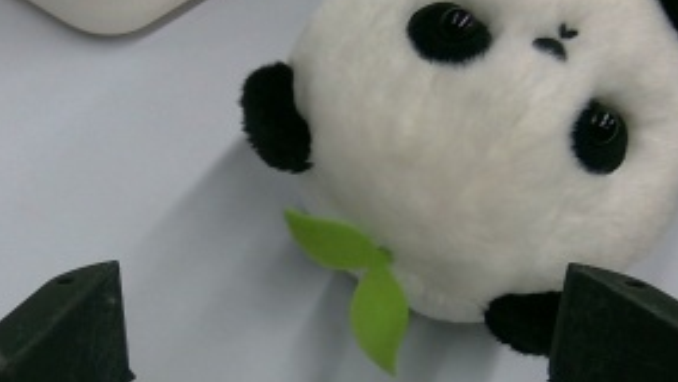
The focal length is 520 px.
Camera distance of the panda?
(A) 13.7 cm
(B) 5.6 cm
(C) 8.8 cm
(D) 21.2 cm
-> A
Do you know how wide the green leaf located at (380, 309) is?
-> 1.7 cm
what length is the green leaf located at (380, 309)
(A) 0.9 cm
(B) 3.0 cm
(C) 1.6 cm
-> B
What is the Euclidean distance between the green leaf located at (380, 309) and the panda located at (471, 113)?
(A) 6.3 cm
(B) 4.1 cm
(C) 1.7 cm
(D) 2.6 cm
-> A
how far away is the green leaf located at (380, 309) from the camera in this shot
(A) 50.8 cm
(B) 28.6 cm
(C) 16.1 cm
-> C
